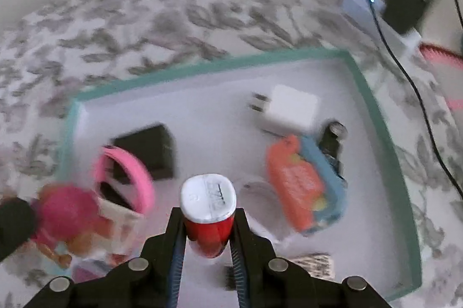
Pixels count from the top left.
If each had a box made to fit it snugly and you swapped their boxes, which would rattle around loosely, the white cap at (208, 197) or the white plug?

the white cap

If this image were a map with north pointing up, which of the white plug or the white cap at (208, 197) would lie further north?

the white plug

A snug case is made for the white plug and another for the white cap at (208, 197). Which case should the gripper reach for to store the white plug, the smaller box or the bigger box?

the bigger box

To get the white cap at (208, 197) sliding toward the white plug, which side of it do I hit, right or left, camera view?

left

Someone meant to say 'the left one' of the white cap at (208, 197) and the white plug, as the camera sees them, but said 'the right one' by mistake. Which did they intend, the white cap at (208, 197) or the white plug?

the white cap

